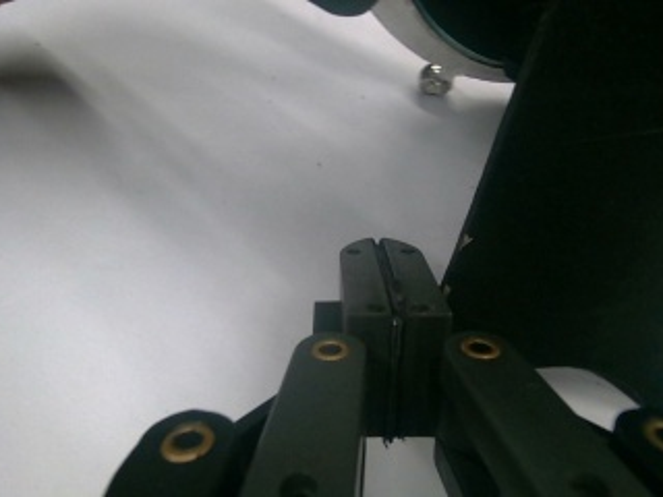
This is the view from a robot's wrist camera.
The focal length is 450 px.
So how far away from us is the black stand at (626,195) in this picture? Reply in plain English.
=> I'd say 7 cm.
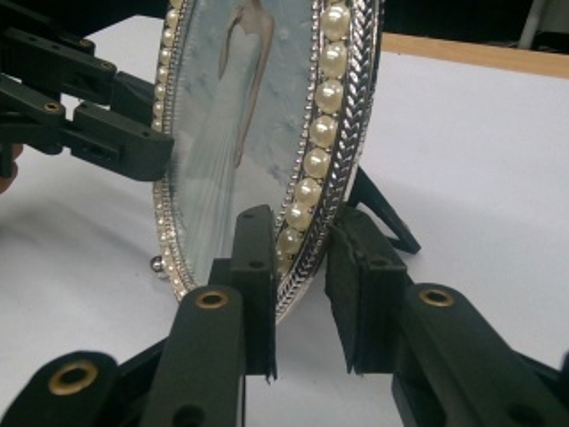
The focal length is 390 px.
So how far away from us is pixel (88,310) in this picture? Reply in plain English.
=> I'd say 19 cm.
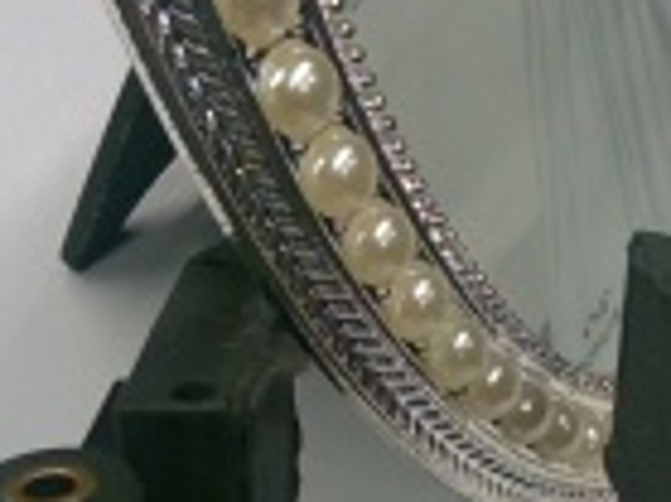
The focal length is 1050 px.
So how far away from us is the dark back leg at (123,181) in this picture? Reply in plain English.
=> I'd say 19 cm.
